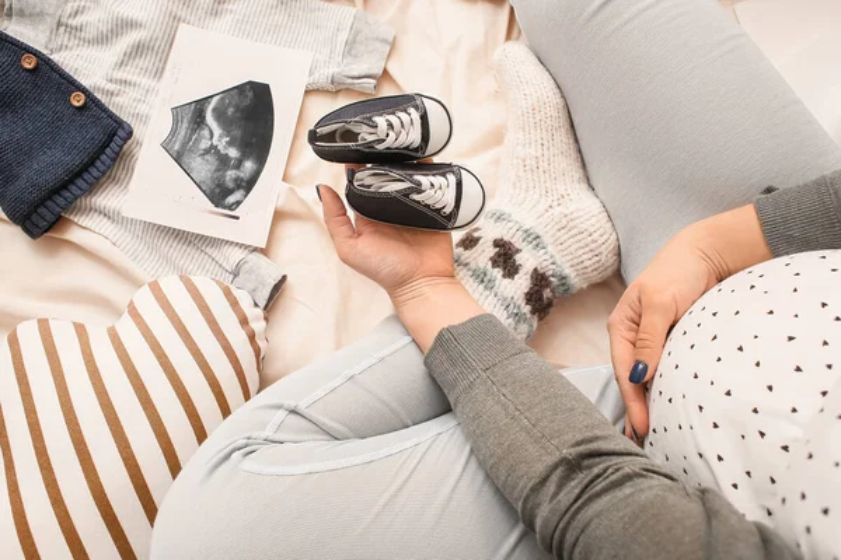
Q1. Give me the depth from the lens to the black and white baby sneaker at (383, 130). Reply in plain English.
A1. Close to 23.0 inches.

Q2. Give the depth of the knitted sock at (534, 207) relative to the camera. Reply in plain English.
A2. It's about 26.1 inches away.

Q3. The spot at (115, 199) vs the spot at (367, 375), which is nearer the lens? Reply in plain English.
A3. The nearer one is the spot at (367, 375).

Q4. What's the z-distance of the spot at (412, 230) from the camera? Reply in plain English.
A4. The camera is 25.0 inches from the spot at (412, 230).

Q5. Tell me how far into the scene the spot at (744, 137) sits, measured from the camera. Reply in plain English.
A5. Its depth is about 23.5 inches.

